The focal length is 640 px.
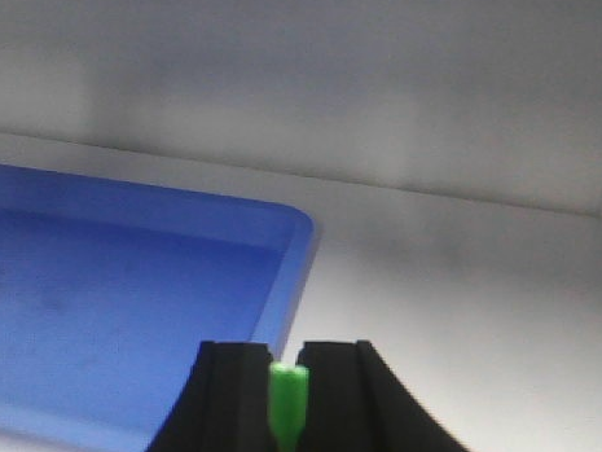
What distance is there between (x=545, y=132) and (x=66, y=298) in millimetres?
427

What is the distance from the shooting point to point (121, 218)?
0.520 meters

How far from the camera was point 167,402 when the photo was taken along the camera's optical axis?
1.151 ft

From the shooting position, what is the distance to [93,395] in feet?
1.152

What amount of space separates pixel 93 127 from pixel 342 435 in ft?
2.128

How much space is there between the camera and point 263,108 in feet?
2.057

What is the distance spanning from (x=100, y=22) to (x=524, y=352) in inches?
19.14

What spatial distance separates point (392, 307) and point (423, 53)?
0.246 metres

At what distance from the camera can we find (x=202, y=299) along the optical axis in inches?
17.12

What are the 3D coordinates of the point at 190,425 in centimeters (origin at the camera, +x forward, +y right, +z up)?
(8.9, -1.5, -2.8)

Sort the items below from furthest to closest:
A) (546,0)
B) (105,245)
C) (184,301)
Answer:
(546,0)
(105,245)
(184,301)

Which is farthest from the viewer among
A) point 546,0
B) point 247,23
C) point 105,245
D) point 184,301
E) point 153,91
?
point 153,91

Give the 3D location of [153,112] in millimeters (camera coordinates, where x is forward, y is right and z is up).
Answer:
(655, -152, 118)

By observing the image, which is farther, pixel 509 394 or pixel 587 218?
pixel 587 218

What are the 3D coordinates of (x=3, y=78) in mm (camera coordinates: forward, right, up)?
(675, -317, 157)

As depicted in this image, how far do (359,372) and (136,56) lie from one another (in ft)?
1.929

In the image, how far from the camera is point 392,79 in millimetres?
586

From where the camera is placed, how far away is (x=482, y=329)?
436 mm

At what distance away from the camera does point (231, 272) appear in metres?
0.467

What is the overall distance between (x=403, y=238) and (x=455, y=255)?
4.5 cm

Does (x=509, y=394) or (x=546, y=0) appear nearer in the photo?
(x=509, y=394)

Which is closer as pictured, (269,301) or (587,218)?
(269,301)

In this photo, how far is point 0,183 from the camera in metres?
0.533
